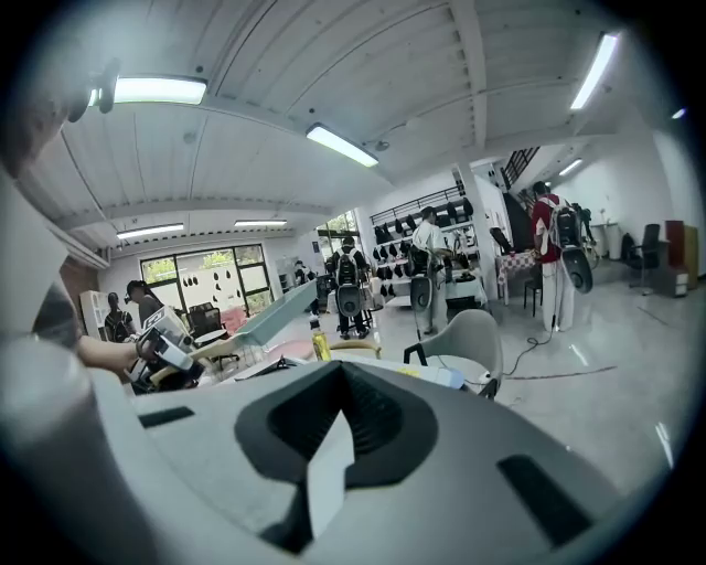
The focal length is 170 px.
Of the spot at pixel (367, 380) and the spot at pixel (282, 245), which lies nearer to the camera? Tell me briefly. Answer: The spot at pixel (367, 380), by the look of it.
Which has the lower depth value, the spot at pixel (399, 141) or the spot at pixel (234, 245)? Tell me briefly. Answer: The spot at pixel (399, 141) is nearer the lens.
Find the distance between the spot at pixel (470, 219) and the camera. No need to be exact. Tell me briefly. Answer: It's 1.9 m away.
